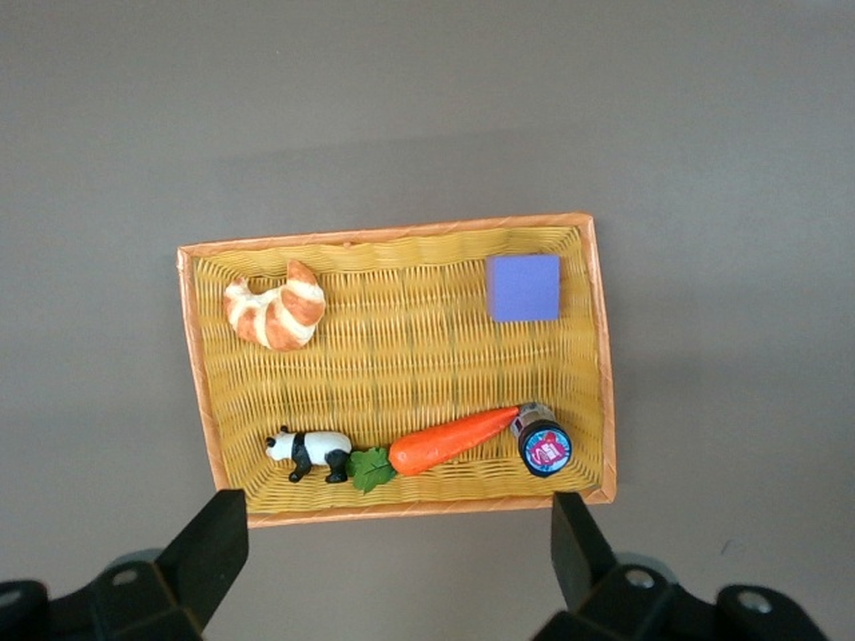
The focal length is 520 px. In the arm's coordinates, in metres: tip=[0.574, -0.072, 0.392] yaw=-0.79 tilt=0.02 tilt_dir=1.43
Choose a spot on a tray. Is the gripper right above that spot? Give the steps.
Tray: pixel (408, 354)
Going straight down, the gripper lands at: (426, 357)
Error right in the picture ≈ -0.020 m
Error up in the picture ≈ 0.003 m
Picture right, in the arm's axes = (cos(yaw), sin(yaw)) = (cos(-0.79), sin(-0.79)) = (0.704, -0.710)
Picture up, in the arm's axes = (-sin(yaw), cos(yaw)) = (0.710, 0.704)
Move = error right × picture right + error up × picture up = -0.020 × (0.704, -0.710) + 0.003 × (0.710, 0.704) = (-0.012, 0.016) m
Goal = tip + move = (0.574, -0.072) + (-0.012, 0.016) = (0.562, -0.056) m
Length of the move = √((-0.012)² + 0.016²) = 0.02000 m
Lined up (within 0.02 m)? 0.02000 ≥ 0.02, so no
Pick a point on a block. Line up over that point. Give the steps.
Block: pixel (524, 290)
Going straight down, the gripper lands at: (426, 357)
Error right in the picture ≈ 0.093 m
Error up in the picture ≈ 0.070 m
Picture right, in the arm's axes = (cos(yaw), sin(yaw)) = (cos(-0.79), sin(-0.79)) = (0.704, -0.710)
Picture up, in the arm's axes = (-sin(yaw), cos(yaw)) = (0.710, 0.704)
Move = error right × picture right + error up × picture up = 0.093 × (0.704, -0.710) + 0.070 × (0.710, 0.704) = (0.115, -0.017) m
Goal = tip + move = (0.574, -0.072) + (0.115, -0.017) = (0.689, -0.089) m
Length of the move = √(0.115² + (-0.017)²) = 0.116 m
Already lined up (within 0.02 m)? 0.116 ≥ 0.02, so no
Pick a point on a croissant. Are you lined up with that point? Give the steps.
Croissant: pixel (277, 319)
Going straight down, the gripper lands at: (426, 357)
Error right in the picture ≈ -0.143 m
Error up in the picture ≈ 0.045 m
Picture right, in the arm's axes = (cos(yaw), sin(yaw)) = (cos(-0.79), sin(-0.79)) = (0.704, -0.710)
Picture up, in the arm's axes = (-sin(yaw), cos(yaw)) = (0.710, 0.704)
Move = error right × picture right + error up × picture up = -0.143 × (0.704, -0.710) + 0.045 × (0.710, 0.704) = (-0.069, 0.133) m
Goal = tip + move = (0.574, -0.072) + (-0.069, 0.133) = (0.505, 0.061) m
Length of the move = √((-0.069)² + 0.133²) = 0.150 m
Lined up (within 0.02 m)? 0.150 ≥ 0.02, so no
